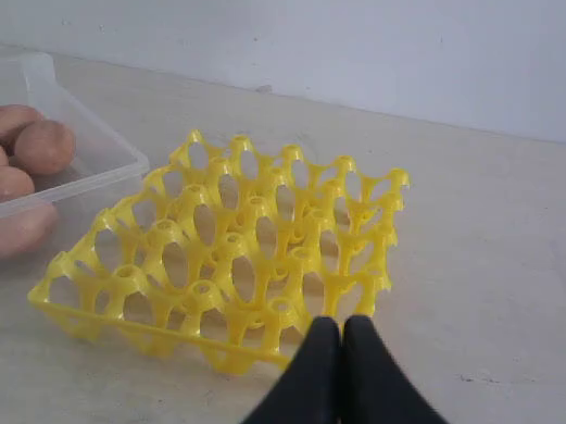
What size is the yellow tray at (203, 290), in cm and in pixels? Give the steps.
Physical size ≈ 21.1 cm
Edges: (92, 223), (389, 286)
Size in the image = sqrt((389 - 92)^2 + (286 - 223)^2) = 304 px
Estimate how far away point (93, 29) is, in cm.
69.6
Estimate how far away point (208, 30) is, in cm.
66.8
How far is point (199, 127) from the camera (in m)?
0.593
